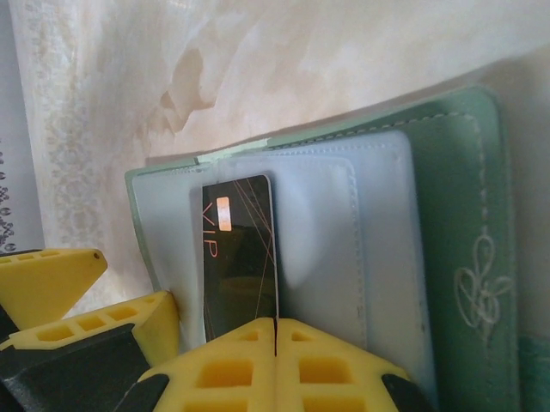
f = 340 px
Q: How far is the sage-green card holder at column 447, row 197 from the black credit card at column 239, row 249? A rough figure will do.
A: They're about 66 mm apart.
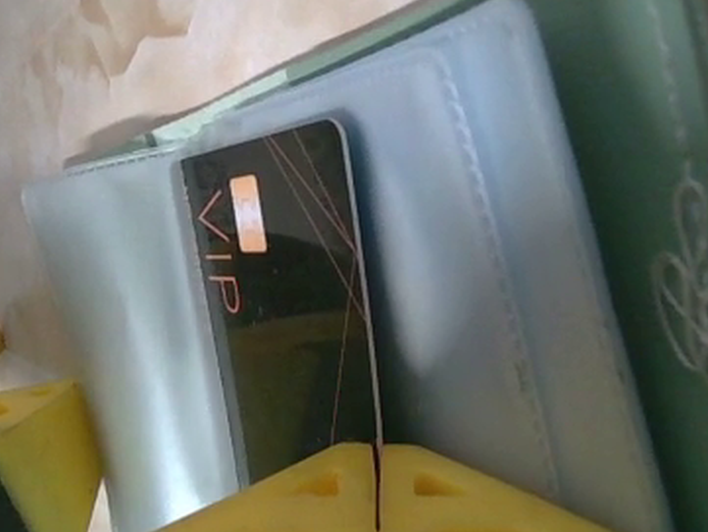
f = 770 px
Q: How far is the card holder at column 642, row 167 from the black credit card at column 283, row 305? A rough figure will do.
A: They're about 59 mm apart.
